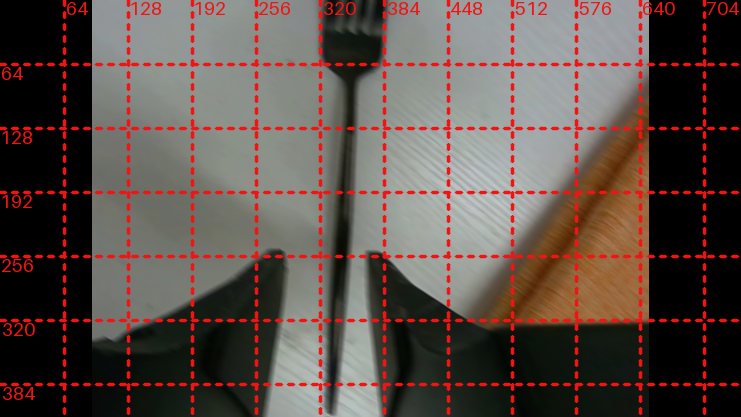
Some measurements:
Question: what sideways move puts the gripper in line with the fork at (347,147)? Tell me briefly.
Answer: About 0.006 meters right, I think.

